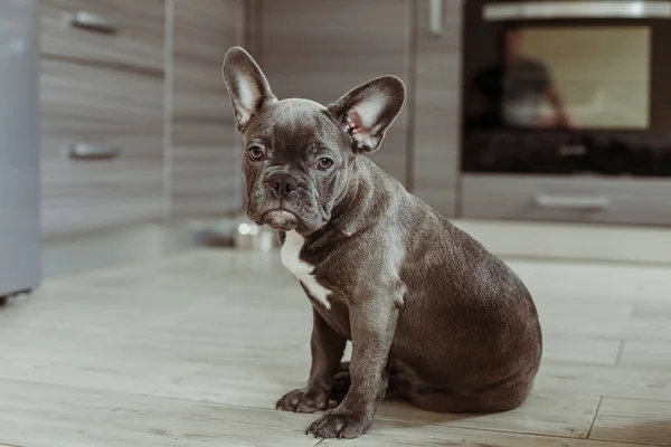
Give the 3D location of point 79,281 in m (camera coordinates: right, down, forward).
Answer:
(-0.75, 0.17, 2.94)

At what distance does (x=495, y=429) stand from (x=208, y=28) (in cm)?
249

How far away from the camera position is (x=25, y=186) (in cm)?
253

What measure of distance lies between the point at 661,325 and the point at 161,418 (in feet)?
4.48

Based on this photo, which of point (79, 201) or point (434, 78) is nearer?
point (79, 201)

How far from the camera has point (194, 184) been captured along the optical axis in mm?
3662

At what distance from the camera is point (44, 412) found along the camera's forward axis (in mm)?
1588

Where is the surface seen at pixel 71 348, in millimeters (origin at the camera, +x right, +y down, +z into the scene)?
(-552, 260, 2076)

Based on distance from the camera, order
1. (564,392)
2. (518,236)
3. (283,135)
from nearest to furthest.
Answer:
1. (283,135)
2. (564,392)
3. (518,236)

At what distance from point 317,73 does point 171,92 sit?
1.91 ft

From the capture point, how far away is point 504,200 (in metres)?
3.55

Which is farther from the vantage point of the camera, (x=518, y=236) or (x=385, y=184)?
(x=518, y=236)

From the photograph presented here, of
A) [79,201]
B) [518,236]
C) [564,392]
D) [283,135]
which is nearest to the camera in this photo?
[283,135]

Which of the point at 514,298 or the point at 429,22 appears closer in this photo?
the point at 514,298

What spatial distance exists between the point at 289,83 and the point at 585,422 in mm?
2443

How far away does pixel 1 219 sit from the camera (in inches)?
96.3

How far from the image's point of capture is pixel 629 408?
1663mm

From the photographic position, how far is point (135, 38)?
10.5ft

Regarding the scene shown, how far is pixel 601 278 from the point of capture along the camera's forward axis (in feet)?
10.3

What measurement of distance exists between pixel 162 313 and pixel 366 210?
1096 mm

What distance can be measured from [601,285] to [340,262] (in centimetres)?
171

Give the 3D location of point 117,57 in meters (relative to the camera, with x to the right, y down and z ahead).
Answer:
(-0.68, -0.52, 3.11)

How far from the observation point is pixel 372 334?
1.49 m
